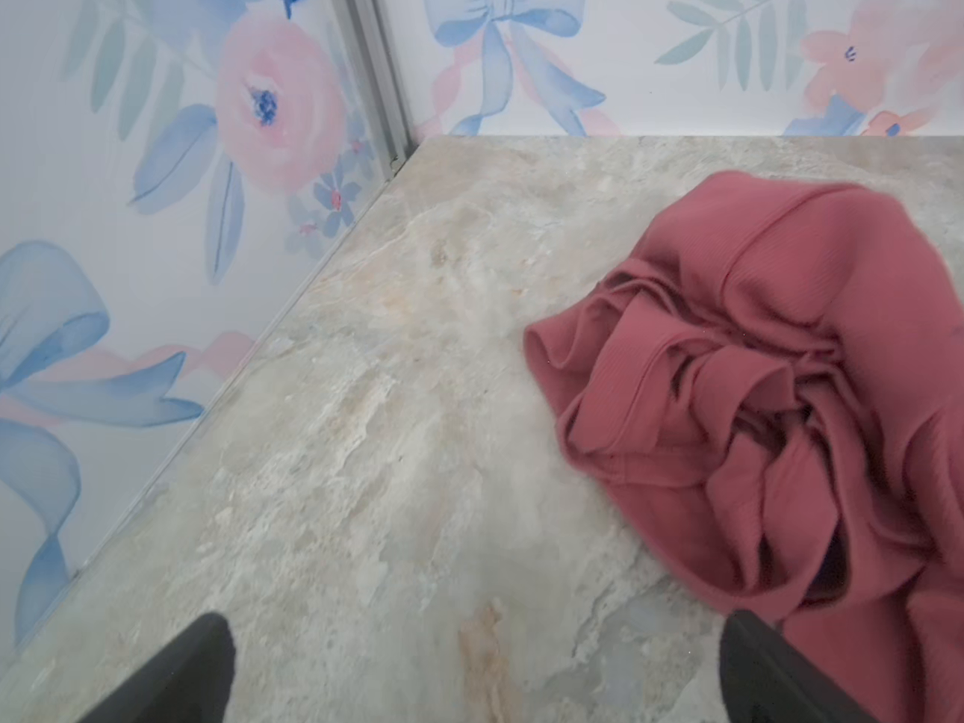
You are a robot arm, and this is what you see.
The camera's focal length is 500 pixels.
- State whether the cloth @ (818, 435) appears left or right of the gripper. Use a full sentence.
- Relative to my fingers, the cloth @ (818, 435) is on my right.
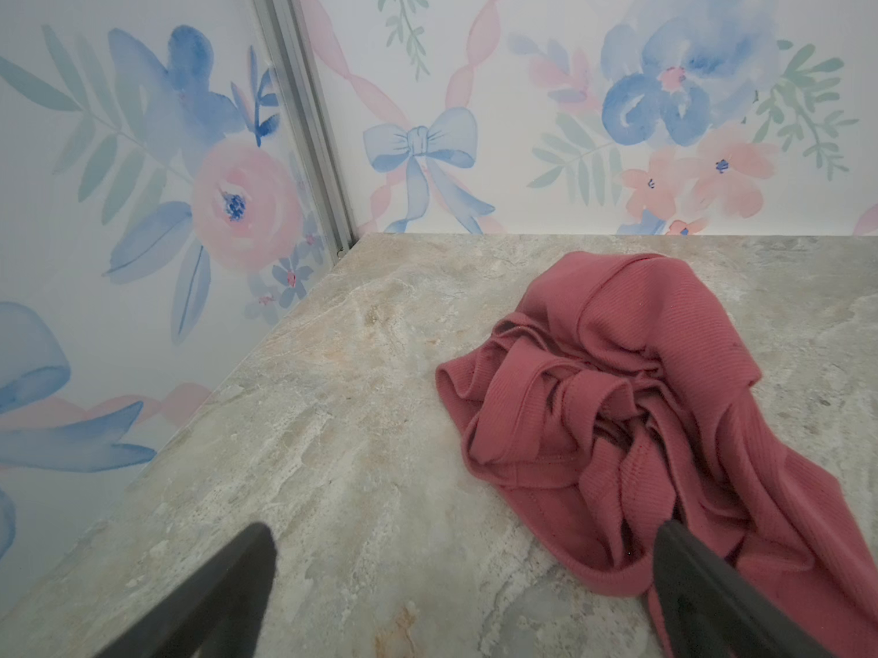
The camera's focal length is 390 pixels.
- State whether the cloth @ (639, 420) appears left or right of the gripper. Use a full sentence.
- Relative to my fingers, the cloth @ (639, 420) is on my right.
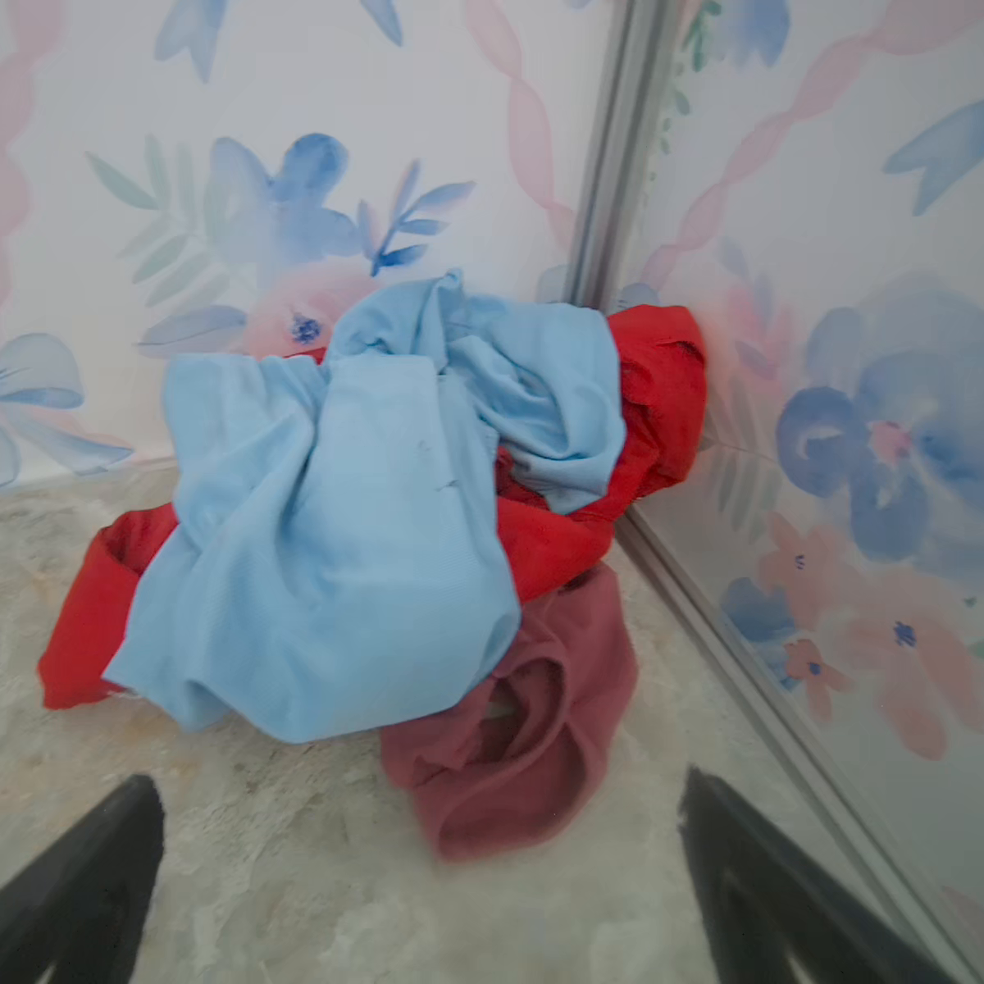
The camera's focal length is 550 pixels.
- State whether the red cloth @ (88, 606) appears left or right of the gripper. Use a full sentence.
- Relative to my fingers, the red cloth @ (88, 606) is on my left.
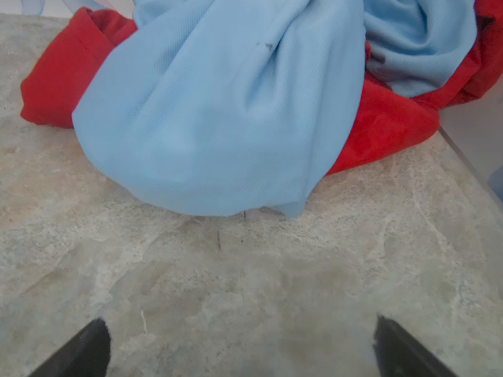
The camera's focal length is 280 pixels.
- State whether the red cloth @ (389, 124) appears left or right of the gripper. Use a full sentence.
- Relative to my fingers, the red cloth @ (389, 124) is on my right.
